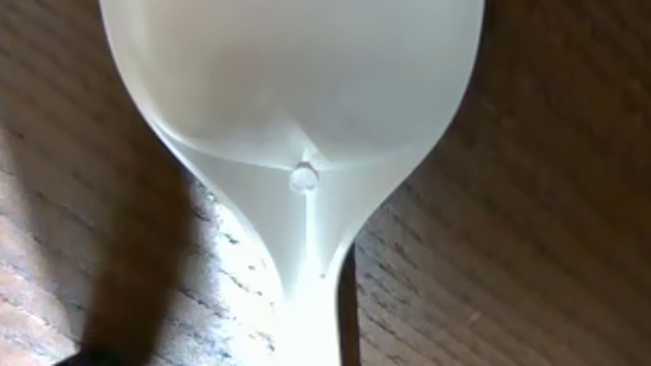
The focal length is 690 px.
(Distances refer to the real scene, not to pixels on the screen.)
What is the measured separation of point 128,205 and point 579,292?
0.057 metres

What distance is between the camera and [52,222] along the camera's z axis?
9.1 centimetres

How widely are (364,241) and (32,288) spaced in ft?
0.143

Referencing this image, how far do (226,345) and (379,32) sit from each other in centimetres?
4.9

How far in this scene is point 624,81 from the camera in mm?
72

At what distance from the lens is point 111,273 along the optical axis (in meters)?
0.094

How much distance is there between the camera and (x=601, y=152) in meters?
0.076

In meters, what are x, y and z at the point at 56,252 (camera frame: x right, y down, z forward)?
(-0.033, 0.008, 0.093)

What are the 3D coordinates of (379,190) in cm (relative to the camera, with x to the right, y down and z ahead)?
(0.7, 0.1, 8.1)

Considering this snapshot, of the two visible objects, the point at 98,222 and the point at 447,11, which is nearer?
the point at 447,11

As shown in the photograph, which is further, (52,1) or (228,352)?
(228,352)

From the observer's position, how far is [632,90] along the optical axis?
0.236 ft

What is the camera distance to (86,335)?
9.9 centimetres

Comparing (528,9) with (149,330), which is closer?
(528,9)

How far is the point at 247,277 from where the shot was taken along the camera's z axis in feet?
0.299

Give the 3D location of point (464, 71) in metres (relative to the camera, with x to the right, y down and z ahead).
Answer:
(0.015, -0.012, 0.073)

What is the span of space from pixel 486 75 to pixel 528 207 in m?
0.018

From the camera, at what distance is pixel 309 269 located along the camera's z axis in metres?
0.089

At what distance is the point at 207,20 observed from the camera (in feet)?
0.245

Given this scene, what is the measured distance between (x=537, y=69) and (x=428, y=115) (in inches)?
0.51
